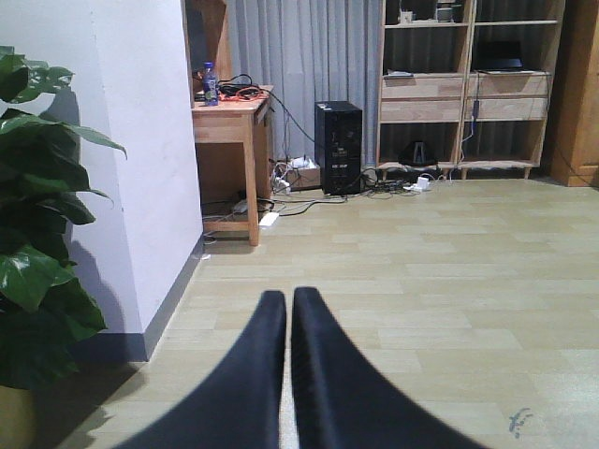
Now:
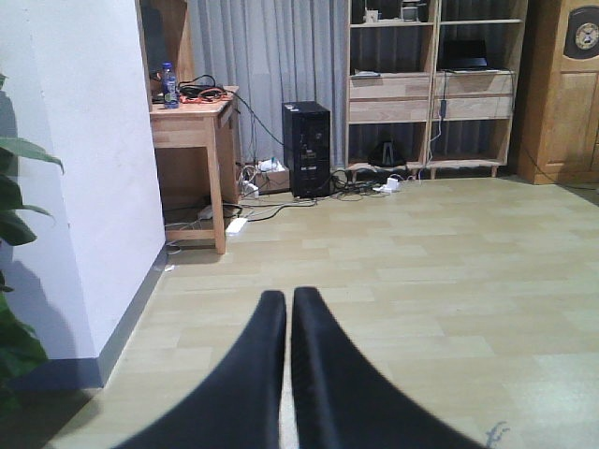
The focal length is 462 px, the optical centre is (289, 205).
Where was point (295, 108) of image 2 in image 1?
[327, 107]
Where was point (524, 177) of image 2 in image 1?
[557, 179]
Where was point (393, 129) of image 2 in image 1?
[425, 129]
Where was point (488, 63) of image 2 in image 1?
[522, 64]
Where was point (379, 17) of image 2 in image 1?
[413, 18]
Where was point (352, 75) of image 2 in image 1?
[385, 75]
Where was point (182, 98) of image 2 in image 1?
[221, 96]
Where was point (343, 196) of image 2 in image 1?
[373, 194]
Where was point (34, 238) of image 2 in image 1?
[93, 219]
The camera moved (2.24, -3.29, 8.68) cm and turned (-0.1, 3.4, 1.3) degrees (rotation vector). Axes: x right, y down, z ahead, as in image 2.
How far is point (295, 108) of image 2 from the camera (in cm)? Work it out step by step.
In image 1: (327, 107)
Lens distortion: small
Corrected for the turn = (327, 107) rotated by (0.1, -3.4, -1.3) degrees = (297, 106)
Shift in x = 297 - 295 = 2 px, too small to triangulate
Estimated depth ≈ 311.2 cm
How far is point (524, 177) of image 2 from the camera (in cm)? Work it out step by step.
In image 1: (557, 179)
Lens distortion: small
Corrected for the turn = (557, 179) rotated by (0.1, -3.4, -1.3) degrees = (521, 173)
Shift in y = 173 - 177 = -4 px, too small to triangulate
Estimated depth ≈ 342.1 cm
